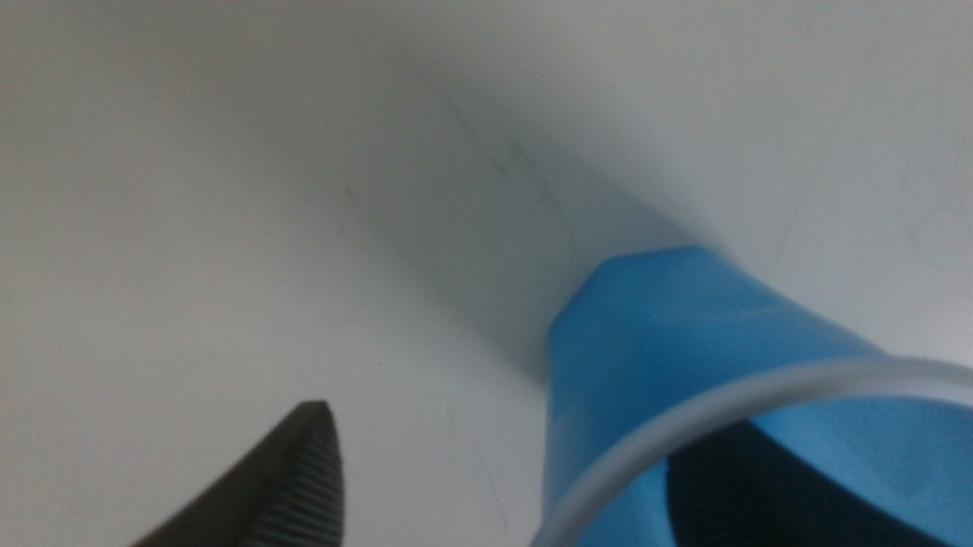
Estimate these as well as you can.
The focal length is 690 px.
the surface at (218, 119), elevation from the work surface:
0 inches
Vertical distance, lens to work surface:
6 inches
